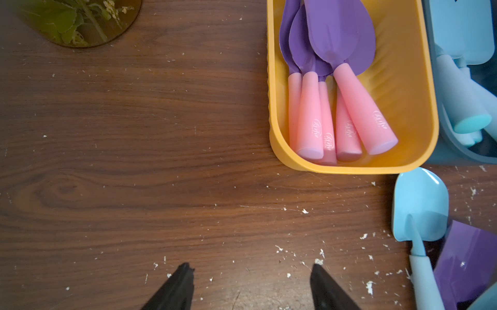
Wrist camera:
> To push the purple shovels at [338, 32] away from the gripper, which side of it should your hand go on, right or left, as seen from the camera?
left
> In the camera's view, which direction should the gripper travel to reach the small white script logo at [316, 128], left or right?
right
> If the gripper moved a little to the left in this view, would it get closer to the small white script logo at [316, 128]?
no
